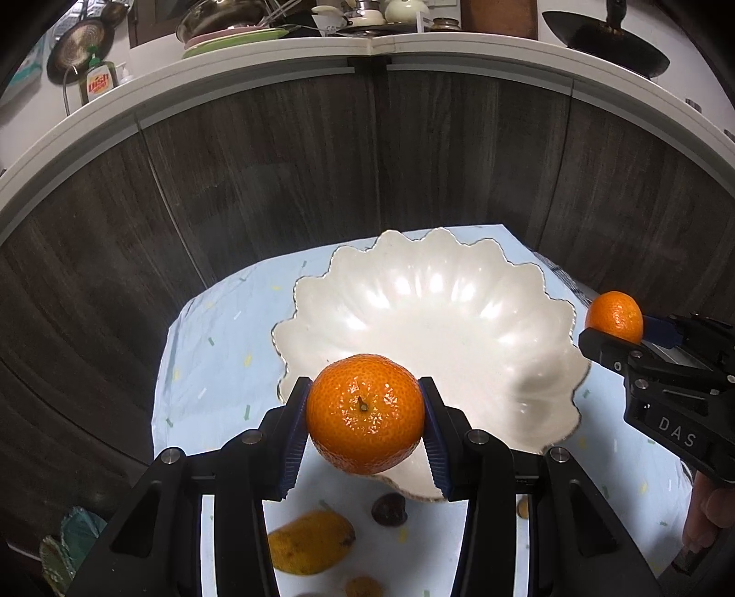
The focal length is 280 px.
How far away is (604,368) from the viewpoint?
239 mm

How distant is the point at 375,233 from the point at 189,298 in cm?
47.4

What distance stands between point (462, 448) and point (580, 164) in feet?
1.474

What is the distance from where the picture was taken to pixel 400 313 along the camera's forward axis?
0.318 metres

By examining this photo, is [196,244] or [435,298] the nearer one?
[435,298]

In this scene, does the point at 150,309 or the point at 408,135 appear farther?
the point at 408,135

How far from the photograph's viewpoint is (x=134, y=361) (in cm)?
36.1

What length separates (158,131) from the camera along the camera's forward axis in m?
0.238

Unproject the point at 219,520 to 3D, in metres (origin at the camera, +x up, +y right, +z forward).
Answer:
(-0.046, -0.032, 0.043)

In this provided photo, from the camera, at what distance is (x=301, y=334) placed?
0.850 feet

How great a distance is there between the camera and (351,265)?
308 mm

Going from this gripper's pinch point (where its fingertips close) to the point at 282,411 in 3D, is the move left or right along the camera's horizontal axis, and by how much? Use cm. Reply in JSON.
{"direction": "left", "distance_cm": 2.8}

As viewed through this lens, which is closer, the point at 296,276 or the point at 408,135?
the point at 296,276

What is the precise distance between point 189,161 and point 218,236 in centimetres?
13.6

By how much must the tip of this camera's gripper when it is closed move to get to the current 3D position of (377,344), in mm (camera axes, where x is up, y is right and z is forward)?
(0, 14, 163)

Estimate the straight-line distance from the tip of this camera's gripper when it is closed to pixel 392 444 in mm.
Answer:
47

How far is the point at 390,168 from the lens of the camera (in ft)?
1.867

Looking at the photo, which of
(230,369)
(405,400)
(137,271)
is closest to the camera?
(405,400)

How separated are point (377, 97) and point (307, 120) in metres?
0.176

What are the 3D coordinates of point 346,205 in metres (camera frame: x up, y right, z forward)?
(0.231, -0.040, 0.584)

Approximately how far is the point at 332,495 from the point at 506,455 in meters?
0.187

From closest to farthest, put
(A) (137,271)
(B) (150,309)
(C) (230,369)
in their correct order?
(C) (230,369)
(A) (137,271)
(B) (150,309)

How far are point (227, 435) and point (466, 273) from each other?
0.313 m

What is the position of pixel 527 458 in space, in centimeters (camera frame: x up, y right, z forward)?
(-4.5, 5.0, 6.8)

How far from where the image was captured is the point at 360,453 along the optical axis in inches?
3.29

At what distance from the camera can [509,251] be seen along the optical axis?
0.382 m

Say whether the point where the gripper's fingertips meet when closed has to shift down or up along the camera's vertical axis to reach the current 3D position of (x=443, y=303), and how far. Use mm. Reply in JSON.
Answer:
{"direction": "up", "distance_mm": 45}
